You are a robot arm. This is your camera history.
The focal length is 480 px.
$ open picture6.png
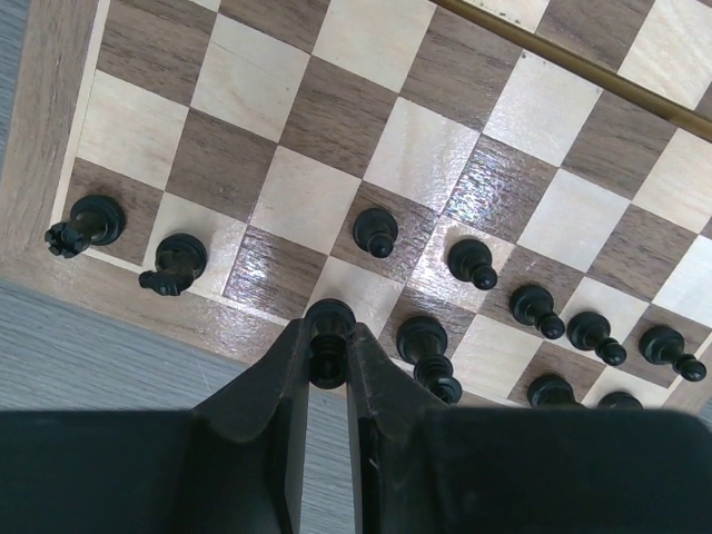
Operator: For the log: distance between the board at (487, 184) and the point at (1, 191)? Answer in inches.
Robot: Straight line: 6.6 inches.
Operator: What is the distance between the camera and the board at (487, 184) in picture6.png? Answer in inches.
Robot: Somewhere near 6.6 inches.
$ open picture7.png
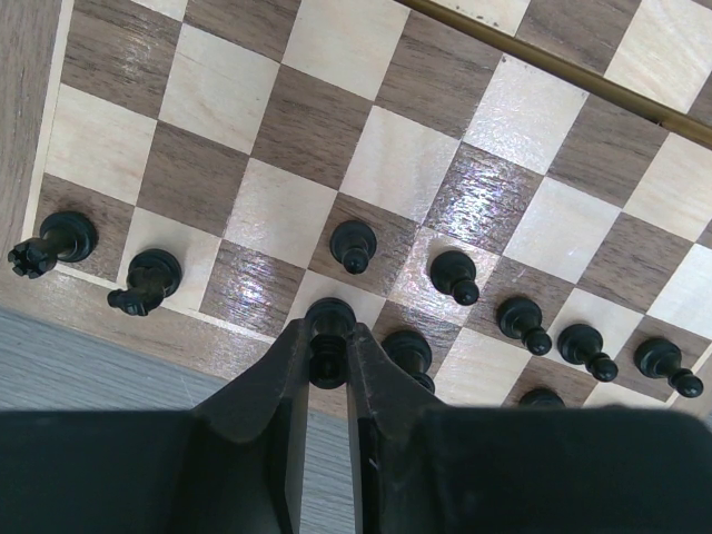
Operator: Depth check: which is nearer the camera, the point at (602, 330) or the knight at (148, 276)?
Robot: The closer one is the knight at (148, 276).
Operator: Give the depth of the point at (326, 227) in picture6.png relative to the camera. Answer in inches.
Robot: Maybe 6.7 inches.
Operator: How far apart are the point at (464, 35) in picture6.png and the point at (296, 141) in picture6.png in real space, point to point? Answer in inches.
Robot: My estimate is 2.5 inches.
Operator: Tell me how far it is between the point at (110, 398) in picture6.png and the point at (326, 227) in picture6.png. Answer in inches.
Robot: They're about 5.4 inches apart.
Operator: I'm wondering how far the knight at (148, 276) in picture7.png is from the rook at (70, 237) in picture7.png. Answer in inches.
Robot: ~1.1 inches
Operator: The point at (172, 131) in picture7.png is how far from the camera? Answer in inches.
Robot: Somewhere near 5.9 inches.
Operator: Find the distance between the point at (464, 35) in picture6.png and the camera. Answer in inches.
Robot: Depth: 6.0 inches.
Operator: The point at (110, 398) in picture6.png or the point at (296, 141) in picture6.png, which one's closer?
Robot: the point at (296, 141) in picture6.png
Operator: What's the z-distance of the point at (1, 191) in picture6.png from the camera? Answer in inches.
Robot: Somewhere near 6.3 inches.
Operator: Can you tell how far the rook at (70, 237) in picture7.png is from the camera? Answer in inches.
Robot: It's roughly 5.9 inches from the lens.
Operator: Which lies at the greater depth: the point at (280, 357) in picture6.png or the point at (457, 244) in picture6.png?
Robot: Probably the point at (457, 244) in picture6.png.
